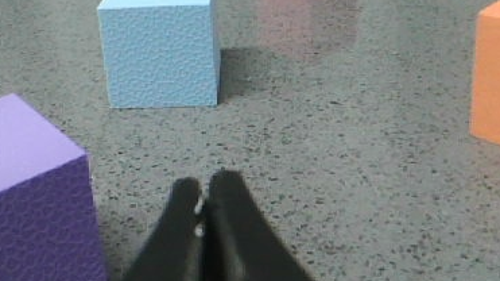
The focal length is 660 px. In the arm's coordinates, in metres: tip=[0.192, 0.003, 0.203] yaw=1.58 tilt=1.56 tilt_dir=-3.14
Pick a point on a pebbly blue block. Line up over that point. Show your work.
Pebbly blue block: at (162, 39)
Going straight down, the gripper lands: below the picture
Error right in the picture ≈ -0.030 m
Error up in the picture ≈ 0.232 m
Picture right, in the arm's axes = (cos(yaw), sin(yaw)) = (cos(1.58), sin(1.58)) = (-0.009, 1.000)
Picture up, in the arm's axes = (-sin(yaw), cos(yaw)) = (-1.000, -0.009)
Move = error right × picture right + error up × picture up = -0.030 × (-0.009, 1.000) + 0.232 × (-1.000, -0.009) = (-0.232, -0.032) m
Target = tip + move = (0.192, 0.003) + (-0.232, -0.032) = (-0.040, -0.029) m
Length of the move = √((-0.232)² + (-0.032)²) = 0.234 m
Lined up before the move (within 0.02 m)? 0.234 ≥ 0.02, so no
